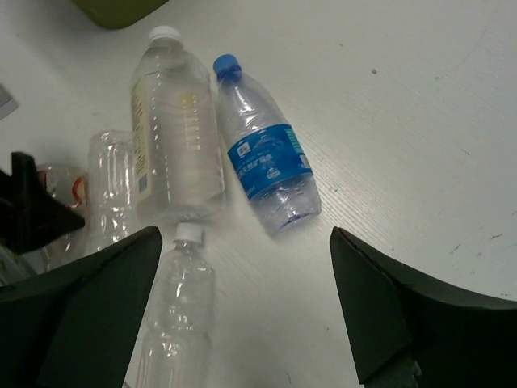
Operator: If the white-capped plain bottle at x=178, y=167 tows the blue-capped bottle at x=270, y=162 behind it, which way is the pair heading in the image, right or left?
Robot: left
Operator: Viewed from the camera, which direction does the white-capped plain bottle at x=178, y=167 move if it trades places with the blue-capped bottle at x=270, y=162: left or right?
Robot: right
